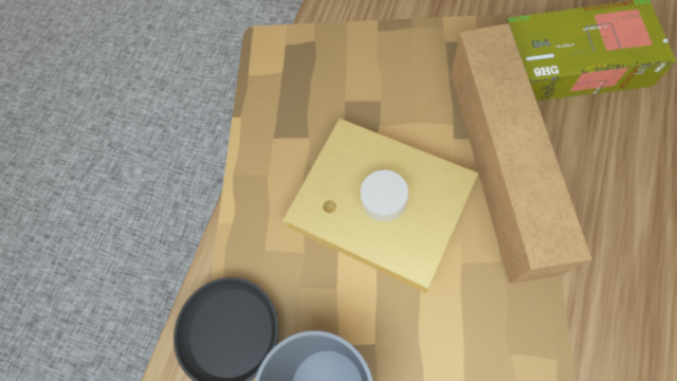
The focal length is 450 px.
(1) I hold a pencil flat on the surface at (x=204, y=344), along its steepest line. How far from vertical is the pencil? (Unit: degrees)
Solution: 90
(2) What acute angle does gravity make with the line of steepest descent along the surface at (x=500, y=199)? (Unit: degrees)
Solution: 0
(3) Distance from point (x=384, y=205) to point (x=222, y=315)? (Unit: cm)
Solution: 20.8
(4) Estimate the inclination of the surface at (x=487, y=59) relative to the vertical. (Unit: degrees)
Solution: 90
